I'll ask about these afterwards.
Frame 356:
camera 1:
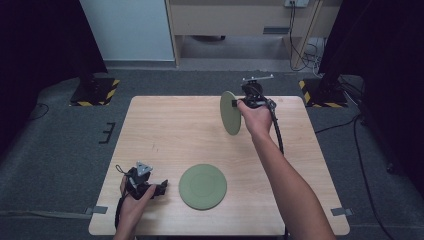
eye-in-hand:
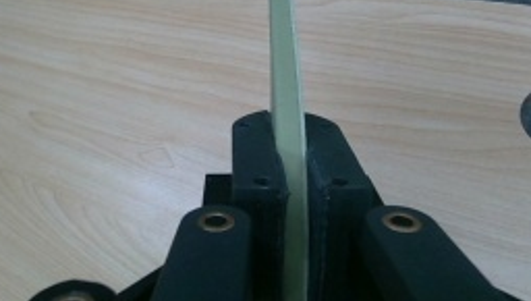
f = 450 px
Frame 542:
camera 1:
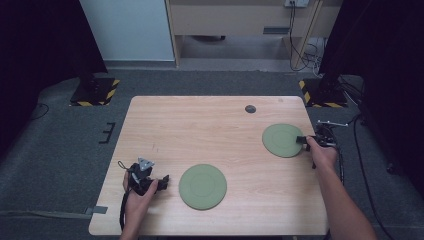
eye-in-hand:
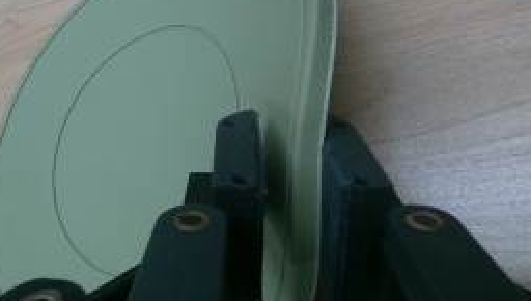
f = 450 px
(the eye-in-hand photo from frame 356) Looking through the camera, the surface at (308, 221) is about 8.7cm away.
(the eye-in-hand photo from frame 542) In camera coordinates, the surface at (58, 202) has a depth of 15.6cm.
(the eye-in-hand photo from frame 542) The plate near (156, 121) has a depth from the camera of 14.1cm.
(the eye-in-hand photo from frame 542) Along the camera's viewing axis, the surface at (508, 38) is 11.6cm out.
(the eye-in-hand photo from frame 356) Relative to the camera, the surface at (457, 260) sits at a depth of 6.6cm.
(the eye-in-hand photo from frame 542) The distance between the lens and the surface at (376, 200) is 7.6cm.
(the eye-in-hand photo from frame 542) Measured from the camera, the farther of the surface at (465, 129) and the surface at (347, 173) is the surface at (465, 129).
